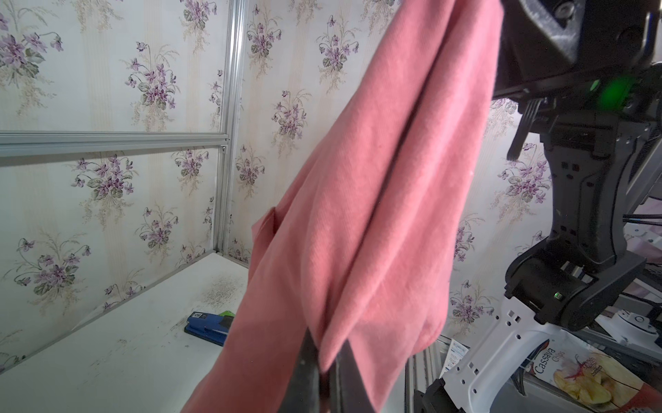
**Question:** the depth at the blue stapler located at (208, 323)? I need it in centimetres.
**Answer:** Looks like 54.2 centimetres.

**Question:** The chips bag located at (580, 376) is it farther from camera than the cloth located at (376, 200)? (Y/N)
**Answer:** Y

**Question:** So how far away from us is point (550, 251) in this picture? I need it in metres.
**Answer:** About 0.331 metres.

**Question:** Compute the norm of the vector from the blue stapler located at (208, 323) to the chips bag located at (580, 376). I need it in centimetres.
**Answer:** That's roughly 96.7 centimetres.

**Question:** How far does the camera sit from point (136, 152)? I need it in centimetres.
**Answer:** Close to 56.4 centimetres.

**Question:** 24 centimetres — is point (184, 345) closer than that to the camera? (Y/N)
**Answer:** N

